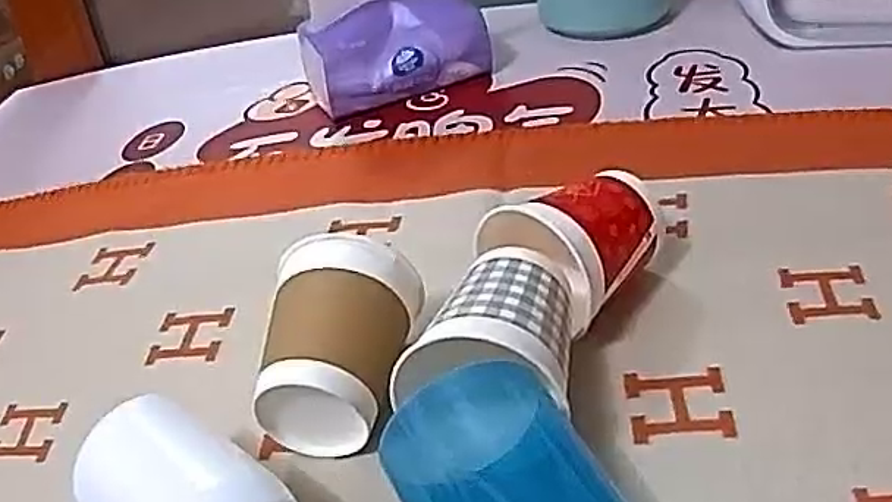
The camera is 291 mm above the table.
